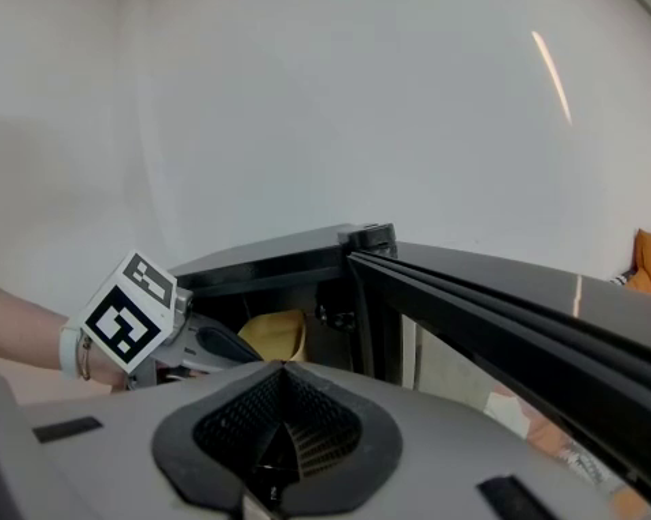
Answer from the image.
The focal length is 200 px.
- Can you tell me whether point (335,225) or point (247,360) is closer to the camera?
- point (247,360)
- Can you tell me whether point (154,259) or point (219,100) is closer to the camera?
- point (219,100)
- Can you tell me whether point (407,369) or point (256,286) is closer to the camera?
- point (407,369)
